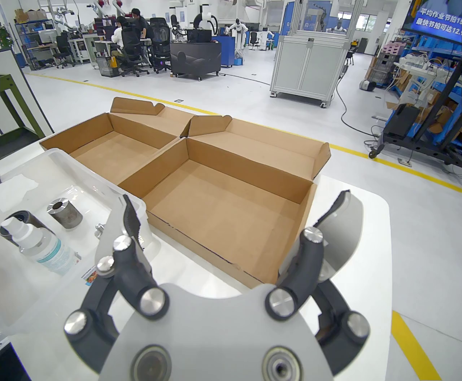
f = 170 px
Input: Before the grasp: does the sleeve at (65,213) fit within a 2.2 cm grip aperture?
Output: No.
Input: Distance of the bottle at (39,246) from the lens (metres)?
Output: 0.220 m.
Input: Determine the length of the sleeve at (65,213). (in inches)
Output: 2.5 in.
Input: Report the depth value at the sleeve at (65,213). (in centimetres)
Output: 31.0 cm.
